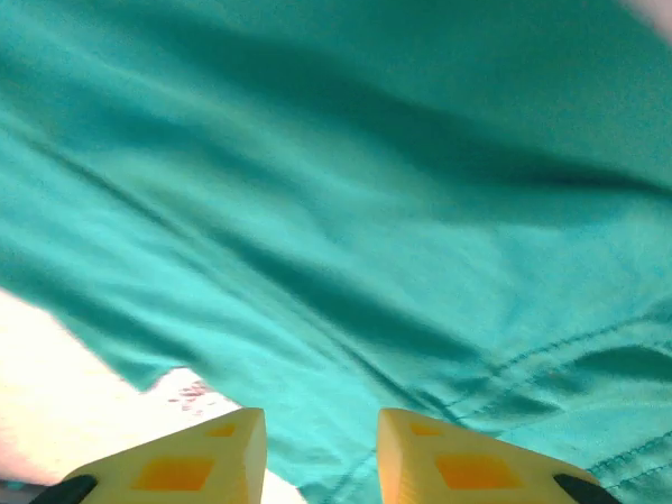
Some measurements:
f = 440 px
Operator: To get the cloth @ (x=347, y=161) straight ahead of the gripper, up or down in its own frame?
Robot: You'd move up.
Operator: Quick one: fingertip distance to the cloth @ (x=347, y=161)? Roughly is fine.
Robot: That's about 7 cm.
